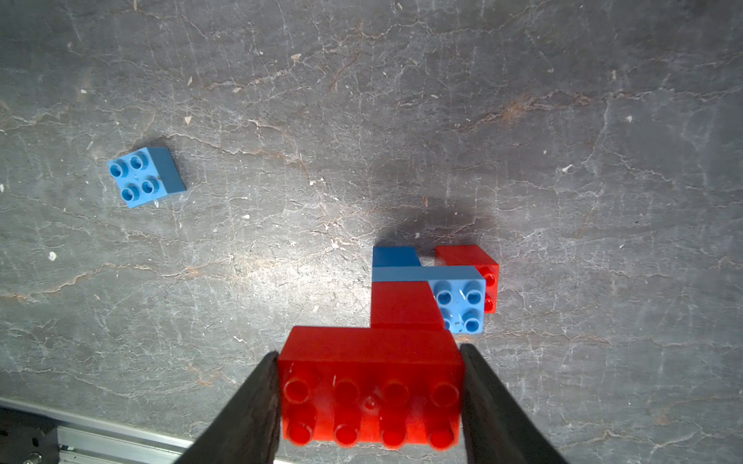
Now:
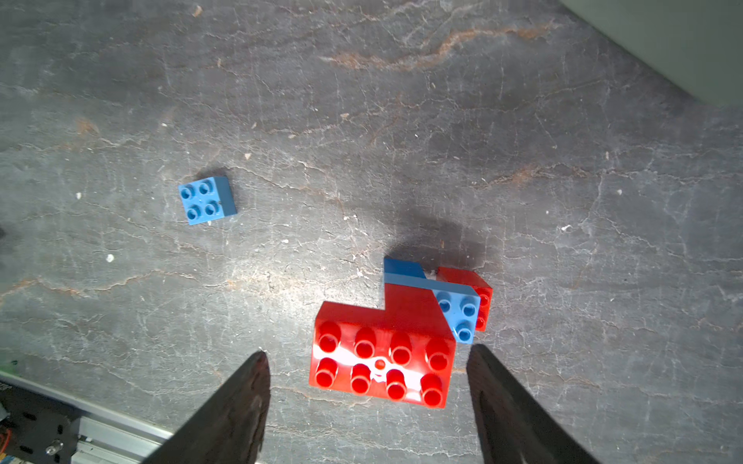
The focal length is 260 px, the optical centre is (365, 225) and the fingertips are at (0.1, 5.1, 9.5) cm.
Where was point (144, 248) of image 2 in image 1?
[88, 241]
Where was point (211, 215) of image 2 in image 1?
[150, 193]
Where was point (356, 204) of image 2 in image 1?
[322, 165]
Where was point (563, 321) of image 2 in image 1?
[567, 276]
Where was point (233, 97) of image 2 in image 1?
[159, 47]
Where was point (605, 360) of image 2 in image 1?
[614, 313]
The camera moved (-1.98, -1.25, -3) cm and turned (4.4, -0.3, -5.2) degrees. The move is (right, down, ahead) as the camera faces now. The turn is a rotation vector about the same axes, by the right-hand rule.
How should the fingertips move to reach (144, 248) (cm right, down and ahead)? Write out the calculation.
Match in image 1: (88, 241)
Lens distortion: small
With the camera's turn undone = (88, 241) rotated by (-4.4, 0.3, 5.2) degrees = (89, 236)
Parallax in x = 89 - 144 = -55 px
Pixels from centre = 89 - 365 = -276 px
Depth = (focal length · move right - pixels from centre · move ahead) / parallax = (260 · (-1.98) - (-276) · (-3)) / (-55) = (-514.8 - 828) / (-55) = -1342.8 / (-55) = 24.4 cm
Right of the camera = (x - centre x) · depth / focal length = (144 - 365) · 24.4 / 260 = -20.7 cm
Down from the camera = (y - centre y) · depth / focal length = (248 - 225) · 24.4 / 260 = 2.2 cm
Offset = (right, down, depth) - fingertips = (-20.7, 2.2, 24.4) - (0.1, 5.1, 9.5) = (-20.8, -2.9, 14.9) cm
Is that point where the fingertips would close? no
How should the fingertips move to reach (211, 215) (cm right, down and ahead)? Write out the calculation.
Match in image 1: (150, 193)
Lens distortion: small
With the camera's turn undone = (150, 193) rotated by (-4.4, 0.3, 5.2) degrees = (157, 194)
Parallax in x = 157 - 211 = -54 px
Pixels from centre = 157 - 365 = -208 px
Depth = (focal length · move right - pixels from centre · move ahead) / parallax = (260 · (-1.98) - (-208) · (-3)) / (-54) = (-514.8 - 624) / (-54) = -1138.8 / (-54) = 21.1 cm
Right of the camera = (x - centre x) · depth / focal length = (211 - 365) · 21.1 / 260 = -12.5 cm
Down from the camera = (y - centre y) · depth / focal length = (215 - 225) · 21.1 / 260 = -0.8 cm
Offset = (right, down, depth) - fingertips = (-12.5, -0.8, 21.1) - (0.1, 5.1, 9.5) = (-12.6, -5.9, 11.6) cm
Is that point where the fingertips would close? no
